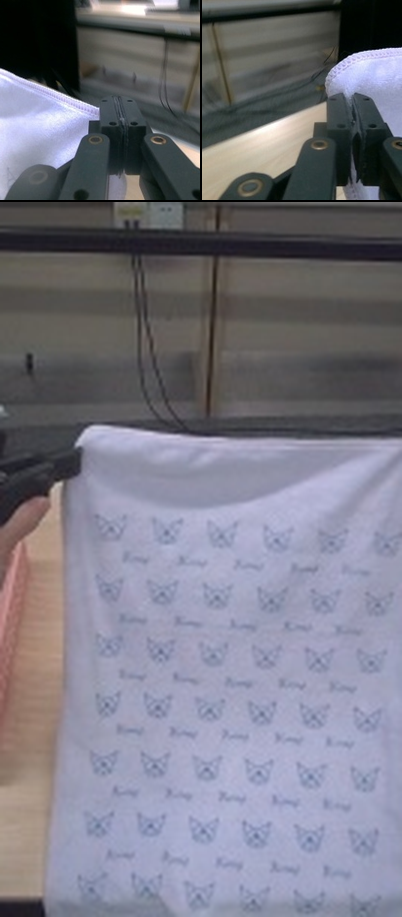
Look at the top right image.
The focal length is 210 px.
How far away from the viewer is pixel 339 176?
0.080 m

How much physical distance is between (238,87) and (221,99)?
0.616 ft

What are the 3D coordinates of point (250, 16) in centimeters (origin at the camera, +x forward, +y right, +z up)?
(128.6, -30.0, 49.5)

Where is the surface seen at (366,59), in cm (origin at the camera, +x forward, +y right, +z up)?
(14.0, 4.4, 2.8)

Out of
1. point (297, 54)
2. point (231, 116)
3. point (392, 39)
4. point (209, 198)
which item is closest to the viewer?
point (209, 198)

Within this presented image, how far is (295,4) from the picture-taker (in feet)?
4.741

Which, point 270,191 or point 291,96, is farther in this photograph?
point 291,96

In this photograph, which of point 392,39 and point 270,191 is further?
point 392,39

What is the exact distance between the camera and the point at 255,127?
1410 millimetres

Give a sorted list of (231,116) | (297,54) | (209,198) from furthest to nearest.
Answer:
1. (297,54)
2. (231,116)
3. (209,198)

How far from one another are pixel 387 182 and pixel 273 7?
1.464 metres

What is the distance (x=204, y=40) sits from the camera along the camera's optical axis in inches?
50.46

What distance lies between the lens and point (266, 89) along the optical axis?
1.769 m

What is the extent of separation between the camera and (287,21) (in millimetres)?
1558

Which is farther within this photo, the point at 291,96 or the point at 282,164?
the point at 291,96

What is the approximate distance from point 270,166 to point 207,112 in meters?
1.246

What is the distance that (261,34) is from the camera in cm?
148.0

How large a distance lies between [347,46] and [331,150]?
4.867 ft

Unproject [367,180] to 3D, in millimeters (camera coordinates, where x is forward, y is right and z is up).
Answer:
(79, 25, -31)

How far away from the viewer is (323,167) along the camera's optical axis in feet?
0.201

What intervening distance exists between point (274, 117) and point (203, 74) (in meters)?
0.512

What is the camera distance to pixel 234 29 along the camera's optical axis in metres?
1.355

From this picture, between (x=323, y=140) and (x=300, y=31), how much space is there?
5.542 feet
